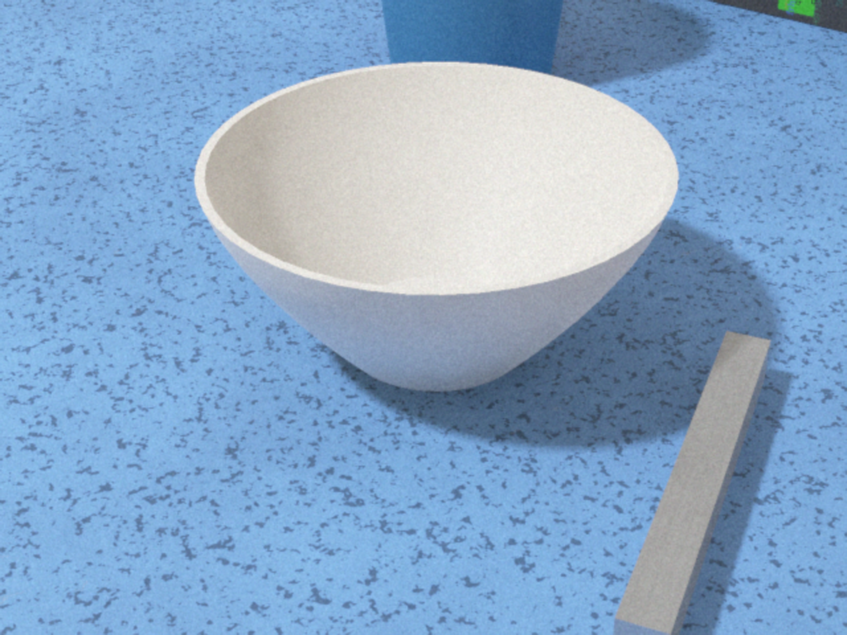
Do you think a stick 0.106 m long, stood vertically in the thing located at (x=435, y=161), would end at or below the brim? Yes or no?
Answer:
No
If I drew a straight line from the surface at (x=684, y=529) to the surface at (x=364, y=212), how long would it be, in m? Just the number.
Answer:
0.157
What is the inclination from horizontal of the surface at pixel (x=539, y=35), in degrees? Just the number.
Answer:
84
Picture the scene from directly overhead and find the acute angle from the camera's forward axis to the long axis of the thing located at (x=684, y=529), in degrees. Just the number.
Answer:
23
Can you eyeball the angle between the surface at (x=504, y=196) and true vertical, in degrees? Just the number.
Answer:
36
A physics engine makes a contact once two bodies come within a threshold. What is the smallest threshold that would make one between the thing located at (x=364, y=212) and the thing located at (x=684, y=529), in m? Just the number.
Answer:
0.035
